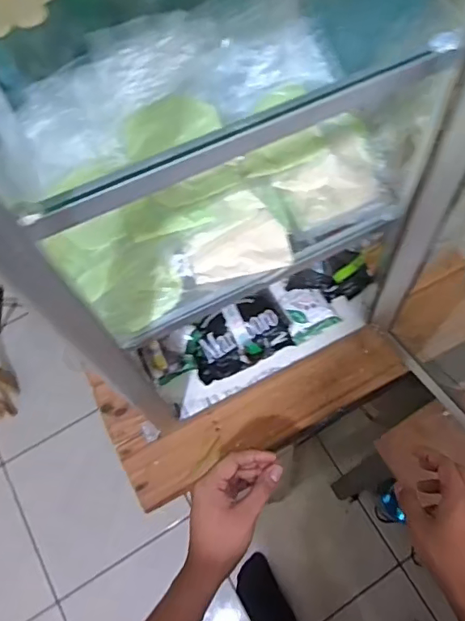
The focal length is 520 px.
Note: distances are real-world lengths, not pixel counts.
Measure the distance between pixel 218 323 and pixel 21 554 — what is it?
1.144m

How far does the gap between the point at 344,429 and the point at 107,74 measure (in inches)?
48.18

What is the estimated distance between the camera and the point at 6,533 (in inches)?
58.25

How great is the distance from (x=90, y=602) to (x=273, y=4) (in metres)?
1.434

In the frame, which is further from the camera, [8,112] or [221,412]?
[221,412]

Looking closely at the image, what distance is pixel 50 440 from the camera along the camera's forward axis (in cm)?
154.6

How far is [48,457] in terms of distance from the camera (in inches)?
60.43

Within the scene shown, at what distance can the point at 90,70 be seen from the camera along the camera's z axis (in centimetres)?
49.2

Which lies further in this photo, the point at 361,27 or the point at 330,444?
the point at 330,444

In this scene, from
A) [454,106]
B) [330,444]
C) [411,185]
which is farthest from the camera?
[330,444]

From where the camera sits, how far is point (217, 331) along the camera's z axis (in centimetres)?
65.9

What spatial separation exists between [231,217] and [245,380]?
259mm

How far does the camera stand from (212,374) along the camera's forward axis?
68.1 cm

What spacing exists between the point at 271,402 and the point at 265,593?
81.6 cm

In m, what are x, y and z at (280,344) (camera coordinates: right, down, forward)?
(0.066, 0.043, 0.692)

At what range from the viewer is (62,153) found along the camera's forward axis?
20.07 inches

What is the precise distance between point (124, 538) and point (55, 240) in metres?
1.165

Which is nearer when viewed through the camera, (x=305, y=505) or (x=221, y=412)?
(x=221, y=412)

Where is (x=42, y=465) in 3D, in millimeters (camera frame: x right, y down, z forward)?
(-528, 432, 1531)

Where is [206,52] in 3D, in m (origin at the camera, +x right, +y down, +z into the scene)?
(-0.025, -0.266, 0.530)

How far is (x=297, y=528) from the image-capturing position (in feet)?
6.318

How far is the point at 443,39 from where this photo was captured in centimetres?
34.0

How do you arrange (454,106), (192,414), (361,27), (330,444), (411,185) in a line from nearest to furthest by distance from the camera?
(454,106)
(411,185)
(361,27)
(192,414)
(330,444)
